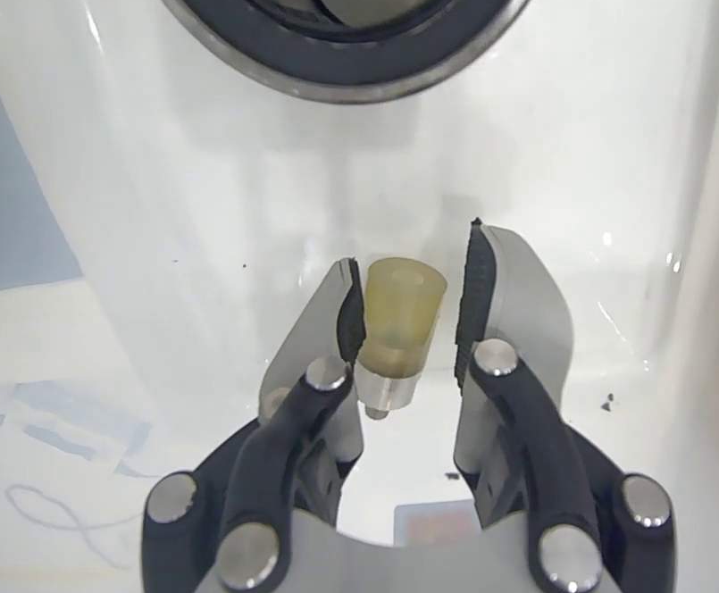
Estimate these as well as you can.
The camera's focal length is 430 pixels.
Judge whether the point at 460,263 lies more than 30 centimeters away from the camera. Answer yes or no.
No
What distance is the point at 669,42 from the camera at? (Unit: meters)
Its depth is about 0.096 meters.
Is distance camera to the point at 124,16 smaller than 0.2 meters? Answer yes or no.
Yes
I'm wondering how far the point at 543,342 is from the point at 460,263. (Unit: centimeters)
Roughly 5.2 centimeters in a straight line.
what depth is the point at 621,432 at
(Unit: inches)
About 6.6 inches from the camera.
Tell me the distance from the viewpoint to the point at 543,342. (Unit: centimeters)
Its depth is about 9.3 centimeters.
